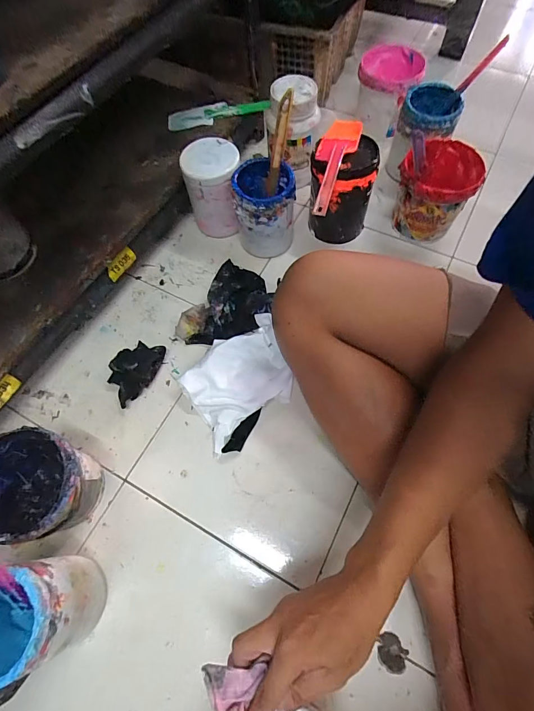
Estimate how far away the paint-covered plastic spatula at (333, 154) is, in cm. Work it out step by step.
Opposite edges: (358, 120), (313, 215)
Real span ≈ 15.9 cm
Apparent span = sqrt((358 - 313)^2 + (215 - 120)^2) = 105 px
Focal length ≈ 360 px
Distance from the camera = focal length * real span / apparent span = 360 * 15.9 / 105 = 54.5 cm
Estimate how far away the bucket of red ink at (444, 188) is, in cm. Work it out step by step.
Opposite edges: (420, 134), (420, 242)
Real span ≈ 19.0 cm
Apparent span = 242 - 134 = 108 px
Distance from the camera = focal length * real span / apparent span = 360 * 19.0 / 108 = 63.3 cm
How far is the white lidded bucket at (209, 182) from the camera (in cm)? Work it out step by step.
Opposite edges: (212, 137), (212, 238)
Real span ≈ 18.2 cm
Apparent span = 238 - 137 = 101 px
Distance from the camera = focal length * real span / apparent span = 360 * 18.2 / 101 = 64.9 cm
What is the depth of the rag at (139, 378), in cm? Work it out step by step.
Opposite edges: (117, 396), (166, 348)
Real span ≈ 10.9 cm
Apparent span = sqrt((166 - 117)^2 + (396 - 348)^2) = 69 px
Distance from the camera = focal length * real span / apparent span = 360 * 10.9 / 69 = 56.9 cm
